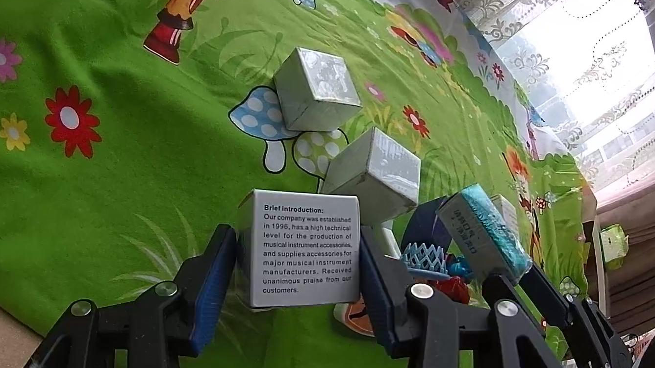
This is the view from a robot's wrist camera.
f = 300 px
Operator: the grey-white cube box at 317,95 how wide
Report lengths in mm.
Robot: Approximately 49mm.
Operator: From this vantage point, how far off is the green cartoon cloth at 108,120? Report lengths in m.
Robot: That's 0.132m.
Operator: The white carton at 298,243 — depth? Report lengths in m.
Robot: The camera is 0.098m from the white carton at 298,243.
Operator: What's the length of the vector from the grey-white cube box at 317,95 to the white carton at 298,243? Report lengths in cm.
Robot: It's about 9.7cm.
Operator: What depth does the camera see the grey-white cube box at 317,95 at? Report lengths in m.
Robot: It's about 0.170m away.
